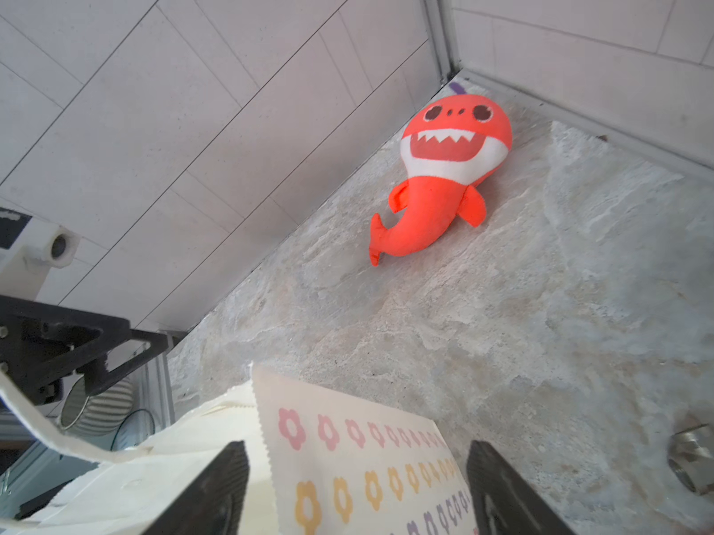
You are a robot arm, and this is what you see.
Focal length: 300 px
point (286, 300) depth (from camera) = 48.3 centimeters
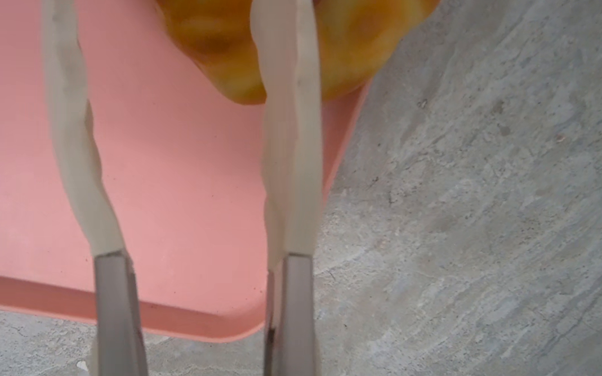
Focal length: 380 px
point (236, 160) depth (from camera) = 17.5 centimeters
